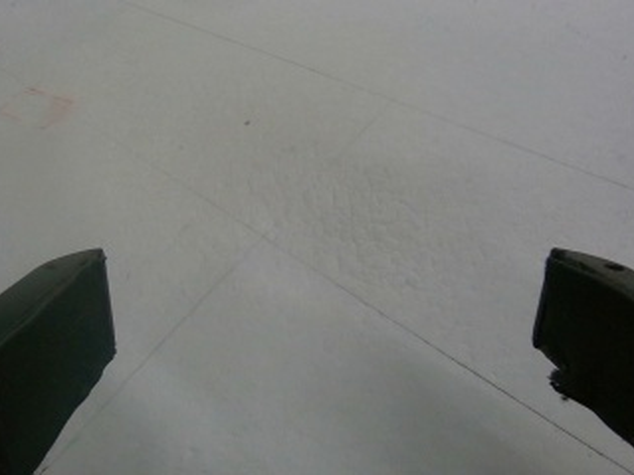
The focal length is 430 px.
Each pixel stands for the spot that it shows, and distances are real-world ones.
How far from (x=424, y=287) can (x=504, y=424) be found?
4.8cm

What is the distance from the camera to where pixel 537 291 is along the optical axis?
15.3 cm

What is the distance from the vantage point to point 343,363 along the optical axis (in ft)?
0.47

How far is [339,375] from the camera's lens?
14.2 cm

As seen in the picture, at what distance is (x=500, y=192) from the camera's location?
17.6cm

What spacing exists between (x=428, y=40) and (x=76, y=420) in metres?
0.23

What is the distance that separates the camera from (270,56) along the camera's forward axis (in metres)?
0.24

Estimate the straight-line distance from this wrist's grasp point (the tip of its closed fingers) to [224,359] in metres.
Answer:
0.06

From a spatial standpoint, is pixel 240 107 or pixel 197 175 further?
pixel 240 107

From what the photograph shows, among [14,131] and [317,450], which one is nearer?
[317,450]

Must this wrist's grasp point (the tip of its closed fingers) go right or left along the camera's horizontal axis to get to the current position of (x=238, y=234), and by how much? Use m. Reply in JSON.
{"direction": "left", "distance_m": 0.032}

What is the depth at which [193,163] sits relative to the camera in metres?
0.20

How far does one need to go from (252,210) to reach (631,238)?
5.52 inches

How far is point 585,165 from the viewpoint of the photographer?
18.0cm

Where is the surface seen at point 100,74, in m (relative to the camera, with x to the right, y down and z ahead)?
(-0.129, -0.097, 0.245)

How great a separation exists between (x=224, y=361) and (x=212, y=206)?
6.8 centimetres

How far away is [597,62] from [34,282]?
24.6cm

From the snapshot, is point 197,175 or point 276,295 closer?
point 276,295

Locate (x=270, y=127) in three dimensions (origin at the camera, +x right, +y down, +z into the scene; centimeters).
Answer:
(-2.3, -5.3, 20.5)

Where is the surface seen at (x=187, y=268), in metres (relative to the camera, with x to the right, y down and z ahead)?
(-0.052, 0.012, 0.168)

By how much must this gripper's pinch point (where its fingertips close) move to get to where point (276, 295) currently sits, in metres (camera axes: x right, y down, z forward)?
(-0.015, 0.013, 0.046)

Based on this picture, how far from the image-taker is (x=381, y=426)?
13.4 centimetres

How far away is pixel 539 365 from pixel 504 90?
0.13 metres

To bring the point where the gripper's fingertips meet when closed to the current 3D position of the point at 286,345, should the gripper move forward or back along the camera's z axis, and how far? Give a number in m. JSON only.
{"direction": "forward", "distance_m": 0.036}

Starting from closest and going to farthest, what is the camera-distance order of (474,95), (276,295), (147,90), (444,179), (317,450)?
(317,450) → (276,295) → (444,179) → (474,95) → (147,90)

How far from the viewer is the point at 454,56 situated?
0.22 m

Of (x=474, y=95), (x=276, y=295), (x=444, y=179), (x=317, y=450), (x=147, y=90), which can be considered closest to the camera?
(x=317, y=450)
